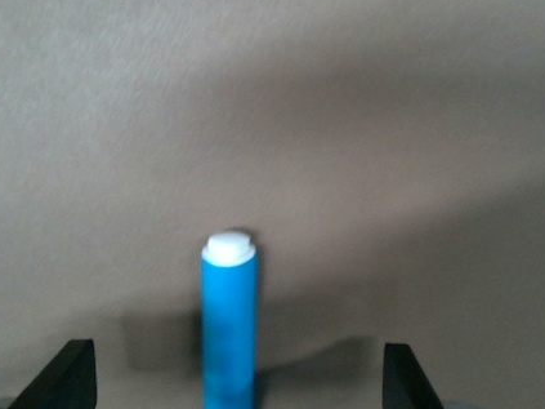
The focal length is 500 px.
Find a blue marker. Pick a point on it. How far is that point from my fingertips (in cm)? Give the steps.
Where the fingertips would meet: at (244, 355), depth ≈ 16.4 cm
Blue marker: at (229, 254), depth ≈ 14.4 cm
Ahead = object depth - fingertip depth = 14.4 - 16.4 = -2.0 cm
Right of the fingertips ≈ -0.3 cm
Down from the fingertips ≈ -3.6 cm
Straight-line distance = sqrt(ahead^2 + right^2 + down^2) = sqrt((-2.0)^2 + (-0.3)^2 + (-3.6)^2) = 4.1 cm
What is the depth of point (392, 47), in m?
0.138
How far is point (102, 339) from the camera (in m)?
0.161
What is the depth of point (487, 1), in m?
0.134
